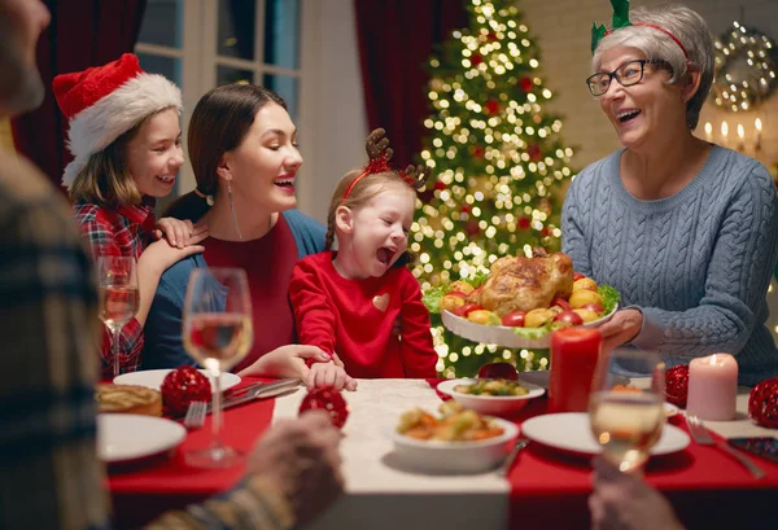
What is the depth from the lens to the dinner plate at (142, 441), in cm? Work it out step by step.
Opposite edges: (97, 435), (186, 435)
Actual size across the view ≈ 15.1 cm
Apparent size = 186 - 97 = 89 px
Focal length ≈ 760 px
Depth = focal length × actual size / apparent size = 760 × 15.1 / 89 = 128.9 cm
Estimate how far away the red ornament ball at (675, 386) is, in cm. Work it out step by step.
Opposite edges: (682, 364), (680, 408)
Actual size across the view ≈ 10.3 cm
Apparent size = √((682 - 680)² + (408 - 364)²) = 44 px
Depth = focal length × actual size / apparent size = 760 × 10.3 / 44 = 177.9 cm
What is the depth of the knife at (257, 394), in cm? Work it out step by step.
Opposite edges: (222, 400), (301, 381)
Actual size across the view ≈ 18.4 cm
Apparent size = √((301 - 222)² + (400 - 381)²) = 81 px
Depth = focal length × actual size / apparent size = 760 × 18.4 / 81 = 172.6 cm
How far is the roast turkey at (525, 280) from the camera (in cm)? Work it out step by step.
Opposite edges: (480, 292), (573, 274)
Actual size across the view ≈ 22.5 cm
Apparent size = √((573 - 480)² + (292 - 274)²) = 95 px
Depth = focal length × actual size / apparent size = 760 × 22.5 / 95 = 180.0 cm
